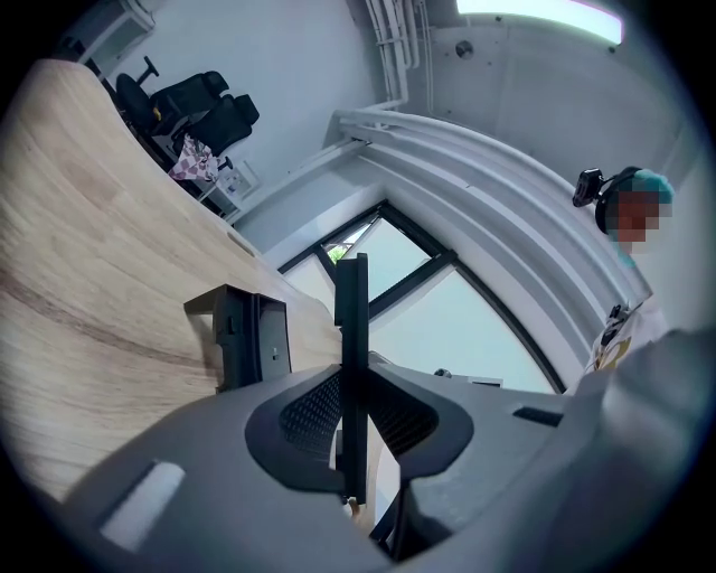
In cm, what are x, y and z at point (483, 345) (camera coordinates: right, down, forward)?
(92.6, 45.0, 103.1)

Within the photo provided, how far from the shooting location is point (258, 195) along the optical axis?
1612mm

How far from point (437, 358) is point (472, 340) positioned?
29.2 cm

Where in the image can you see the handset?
(351,315)

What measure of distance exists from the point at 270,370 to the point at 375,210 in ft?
5.780

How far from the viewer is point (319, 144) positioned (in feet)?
6.080

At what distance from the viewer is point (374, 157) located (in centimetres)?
172.2

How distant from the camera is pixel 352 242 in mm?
1850

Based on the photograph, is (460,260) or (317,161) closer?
(460,260)

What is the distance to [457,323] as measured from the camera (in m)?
1.138

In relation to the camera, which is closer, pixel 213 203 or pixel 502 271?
pixel 502 271

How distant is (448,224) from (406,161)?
77.6cm

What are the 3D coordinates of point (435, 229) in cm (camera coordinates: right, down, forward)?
(66.5, -45.8, 132.4)

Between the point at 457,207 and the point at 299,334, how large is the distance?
1.405 metres

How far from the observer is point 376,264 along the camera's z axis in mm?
1647

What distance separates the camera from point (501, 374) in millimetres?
915

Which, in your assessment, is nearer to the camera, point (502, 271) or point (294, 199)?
point (502, 271)

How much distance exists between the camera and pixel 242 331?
18.4cm
